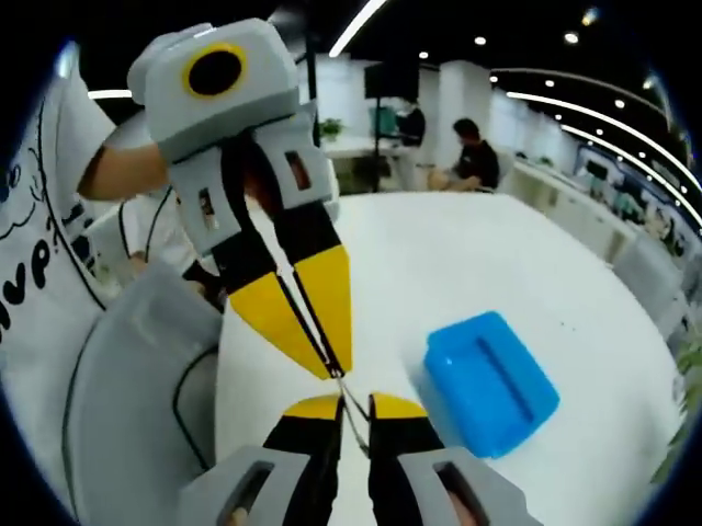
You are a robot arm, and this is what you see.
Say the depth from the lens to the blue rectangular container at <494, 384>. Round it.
about 10in
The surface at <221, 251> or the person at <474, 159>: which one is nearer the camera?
the surface at <221, 251>
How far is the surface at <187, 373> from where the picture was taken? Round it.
about 9in
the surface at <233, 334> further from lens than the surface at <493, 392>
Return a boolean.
true
